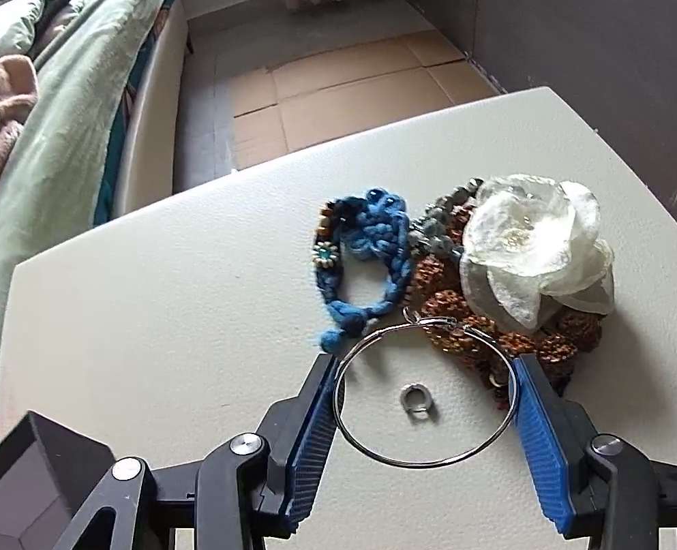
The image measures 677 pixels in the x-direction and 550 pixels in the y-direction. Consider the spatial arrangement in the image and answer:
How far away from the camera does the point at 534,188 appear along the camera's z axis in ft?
0.545

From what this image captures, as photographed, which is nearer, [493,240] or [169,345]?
[493,240]

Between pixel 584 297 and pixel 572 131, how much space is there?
0.471 ft

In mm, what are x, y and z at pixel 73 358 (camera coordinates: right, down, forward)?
(-159, 49, 209)

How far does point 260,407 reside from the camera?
0.180 metres

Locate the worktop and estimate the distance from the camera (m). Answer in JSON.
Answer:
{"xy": [162, 328], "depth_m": 0.210}

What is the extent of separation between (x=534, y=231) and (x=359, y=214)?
8.8cm

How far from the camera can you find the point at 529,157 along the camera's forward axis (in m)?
0.227

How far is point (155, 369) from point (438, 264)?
0.149 metres

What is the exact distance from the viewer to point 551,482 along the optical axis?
69 millimetres

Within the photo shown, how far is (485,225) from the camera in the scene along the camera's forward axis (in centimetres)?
17.0

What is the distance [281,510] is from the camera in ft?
0.223

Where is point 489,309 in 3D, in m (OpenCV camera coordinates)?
(0.060, 0.014, 0.159)

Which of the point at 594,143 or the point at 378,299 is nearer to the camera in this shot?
the point at 378,299

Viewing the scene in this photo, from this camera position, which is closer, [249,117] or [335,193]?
[335,193]

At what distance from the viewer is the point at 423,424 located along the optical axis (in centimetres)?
16.3

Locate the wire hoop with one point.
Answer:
(426,392)

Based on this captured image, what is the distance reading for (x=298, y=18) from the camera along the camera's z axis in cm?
137.2

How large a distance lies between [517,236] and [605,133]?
2.160 ft
